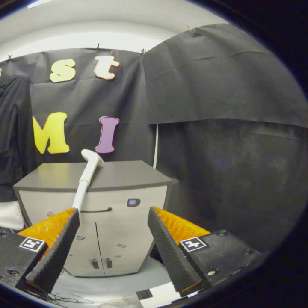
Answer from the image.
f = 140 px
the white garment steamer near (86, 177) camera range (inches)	13.7
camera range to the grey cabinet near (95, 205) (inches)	14.8
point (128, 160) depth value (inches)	40.0
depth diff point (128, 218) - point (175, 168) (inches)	-18.4
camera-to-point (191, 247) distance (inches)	2.8
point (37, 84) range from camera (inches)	23.4
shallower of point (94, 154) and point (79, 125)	point (94, 154)
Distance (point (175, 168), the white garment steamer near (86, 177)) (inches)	25.5
